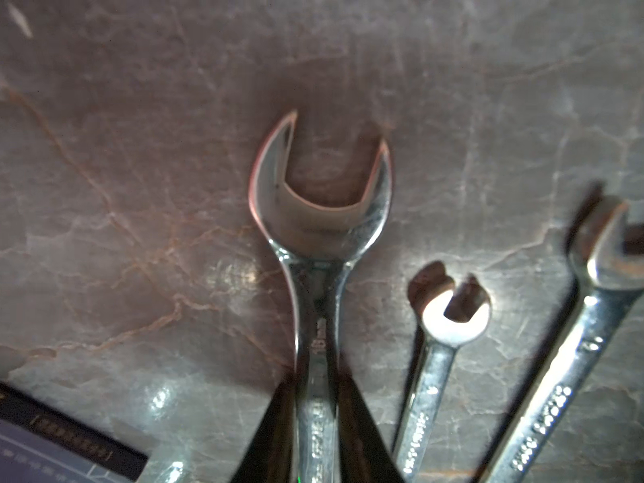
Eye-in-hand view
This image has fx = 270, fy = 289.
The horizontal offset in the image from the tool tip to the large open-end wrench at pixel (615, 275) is 7.4 centimeters to the right.
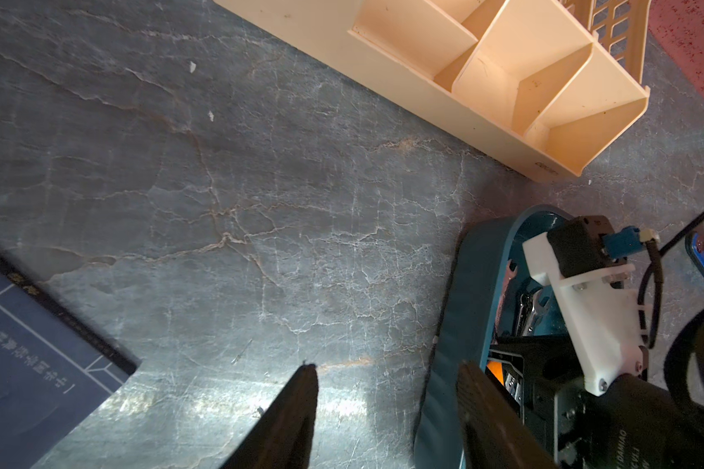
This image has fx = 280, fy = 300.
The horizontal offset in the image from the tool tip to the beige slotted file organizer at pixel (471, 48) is 5.8 centimeters to the right.
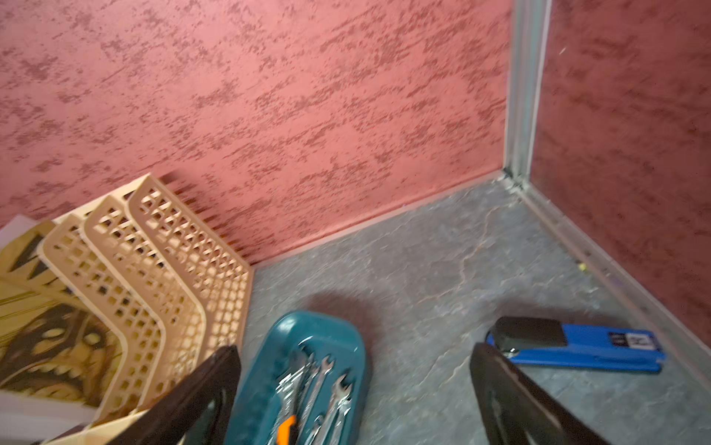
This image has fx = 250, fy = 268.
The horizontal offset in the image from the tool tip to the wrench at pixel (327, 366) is 4.0 centimeters to the left.
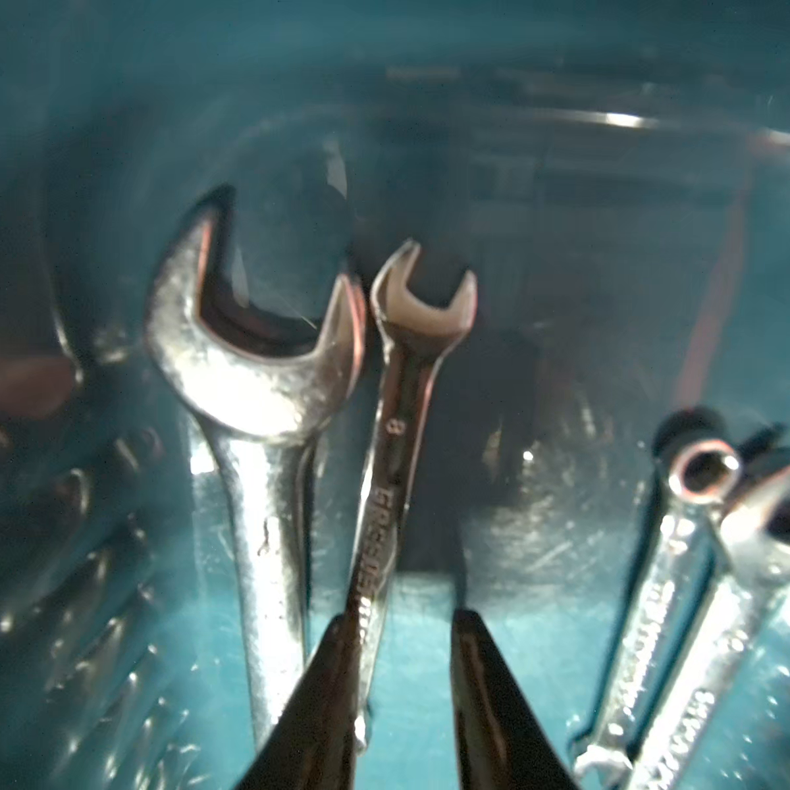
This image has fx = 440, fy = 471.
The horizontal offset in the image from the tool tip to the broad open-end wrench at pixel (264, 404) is 2.4 centimeters to the left.
